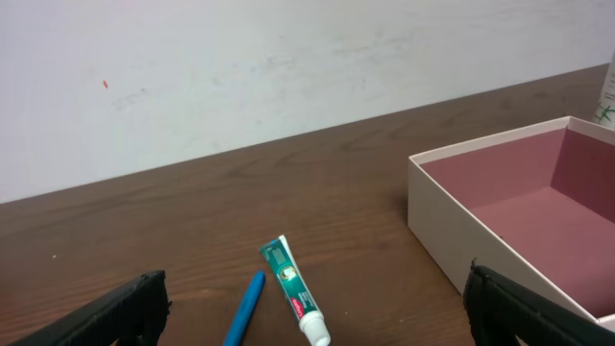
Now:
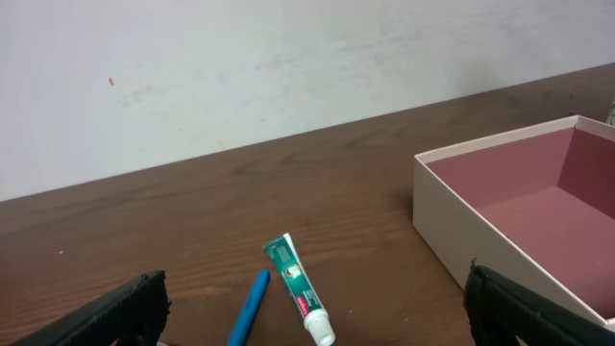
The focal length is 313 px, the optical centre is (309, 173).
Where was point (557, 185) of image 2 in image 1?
[550, 185]
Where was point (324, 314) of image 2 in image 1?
[319, 316]
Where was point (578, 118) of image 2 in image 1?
[570, 119]
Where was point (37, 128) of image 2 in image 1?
[31, 131]
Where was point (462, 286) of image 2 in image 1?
[459, 287]
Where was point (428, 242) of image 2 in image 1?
[423, 243]
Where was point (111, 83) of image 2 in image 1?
[105, 85]
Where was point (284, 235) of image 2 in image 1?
[280, 237]
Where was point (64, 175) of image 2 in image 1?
[58, 178]
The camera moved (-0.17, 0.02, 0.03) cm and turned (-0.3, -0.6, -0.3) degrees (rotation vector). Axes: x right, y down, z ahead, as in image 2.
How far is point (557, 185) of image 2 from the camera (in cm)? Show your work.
Same point in image 1: (550, 185)
Lens distortion: small
Corrected for the turn = (550, 185) rotated by (0.3, 0.6, 0.3) degrees = (555, 185)
Disparity in x = 555 - 557 = -2 px, too small to triangulate
Estimated depth ≈ 36.5 cm
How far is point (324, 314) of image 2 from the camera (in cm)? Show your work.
Same point in image 1: (319, 316)
Lens distortion: small
Corrected for the turn = (319, 316) rotated by (0.3, 0.6, 0.3) degrees = (322, 314)
Disparity in x = 322 - 324 = -2 px, too small to triangulate
Estimated depth ≈ 25.1 cm
